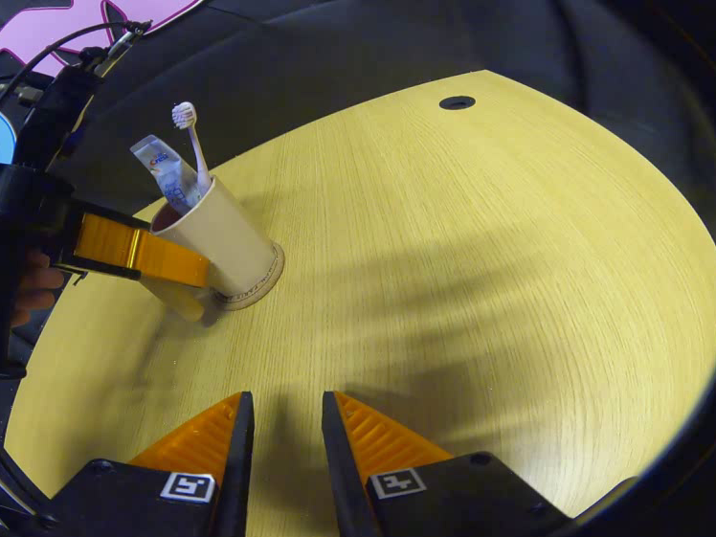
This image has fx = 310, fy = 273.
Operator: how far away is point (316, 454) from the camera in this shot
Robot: 15.5 centimetres
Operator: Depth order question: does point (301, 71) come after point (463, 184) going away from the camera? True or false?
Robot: true
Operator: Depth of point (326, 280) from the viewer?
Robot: 24.6 centimetres
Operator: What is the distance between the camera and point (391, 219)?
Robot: 26.5 centimetres
